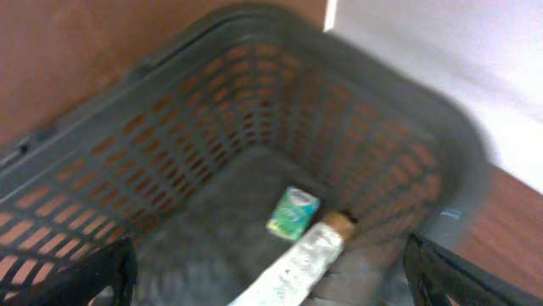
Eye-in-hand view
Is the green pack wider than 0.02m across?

Yes

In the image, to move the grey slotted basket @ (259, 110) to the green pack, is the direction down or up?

Down

